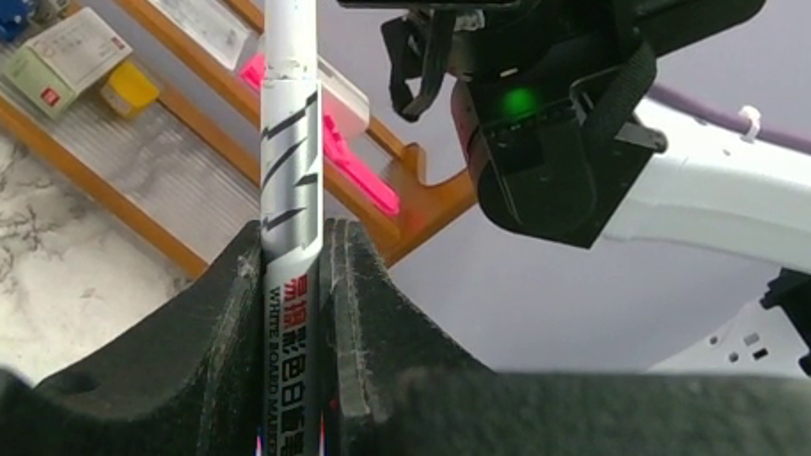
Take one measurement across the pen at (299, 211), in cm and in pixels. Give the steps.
Real size ≈ 1.0 cm
Edge pixels: (259, 211), (322, 211)
Size in pixels = 322 − 259 = 63 px
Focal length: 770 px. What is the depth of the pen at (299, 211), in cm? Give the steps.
Depth = focal length × real size / size in pixels = 770 × 1.0 / 63 = 12.2 cm
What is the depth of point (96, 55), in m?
0.627
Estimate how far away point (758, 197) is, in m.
0.337
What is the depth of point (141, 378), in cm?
7.4
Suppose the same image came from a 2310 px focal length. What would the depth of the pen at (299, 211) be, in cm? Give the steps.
Depth = focal length × real size / size in pixels = 2310 × 1.0 / 63 = 36.7 cm
